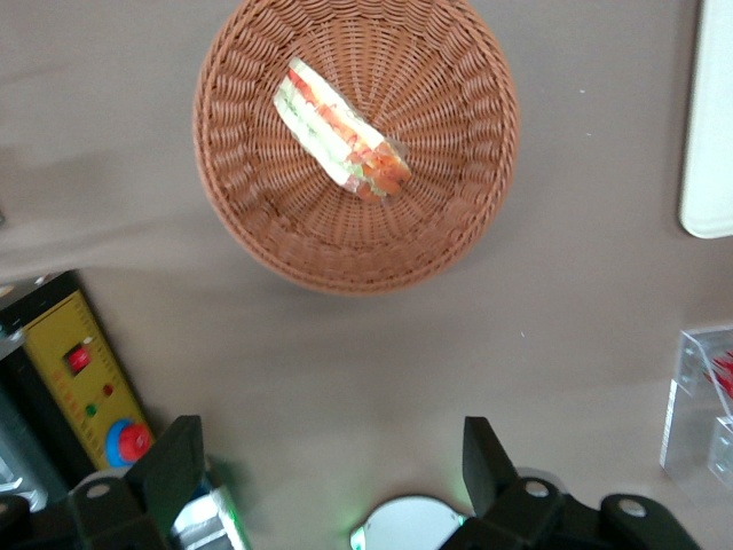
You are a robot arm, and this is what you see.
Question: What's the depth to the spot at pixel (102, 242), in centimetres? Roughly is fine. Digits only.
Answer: 49

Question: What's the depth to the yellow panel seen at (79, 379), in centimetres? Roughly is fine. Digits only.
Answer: 47

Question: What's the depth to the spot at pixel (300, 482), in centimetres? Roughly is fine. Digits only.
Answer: 63

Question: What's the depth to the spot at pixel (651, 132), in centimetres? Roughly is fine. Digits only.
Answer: 45

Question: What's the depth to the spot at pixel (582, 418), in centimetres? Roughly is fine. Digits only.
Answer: 59

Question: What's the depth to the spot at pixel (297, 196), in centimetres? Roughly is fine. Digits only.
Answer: 46

